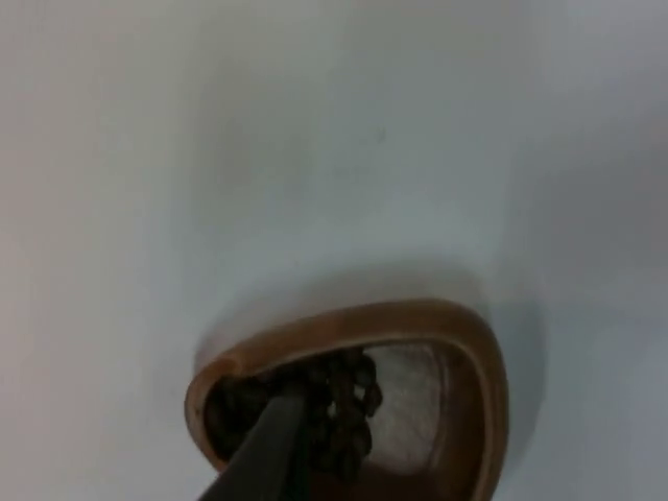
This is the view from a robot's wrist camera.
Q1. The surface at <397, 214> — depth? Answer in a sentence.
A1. I'd estimate 7.9 inches.

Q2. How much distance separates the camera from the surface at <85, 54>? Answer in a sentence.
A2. Its depth is about 7.7 inches.

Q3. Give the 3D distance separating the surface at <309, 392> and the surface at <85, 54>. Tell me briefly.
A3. Estimated: 4.9 inches.

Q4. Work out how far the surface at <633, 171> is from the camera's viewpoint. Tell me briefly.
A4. Looks like 7.7 inches.

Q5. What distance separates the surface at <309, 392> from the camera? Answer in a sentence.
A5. The depth is 7.8 inches.

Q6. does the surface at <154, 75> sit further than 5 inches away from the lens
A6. yes

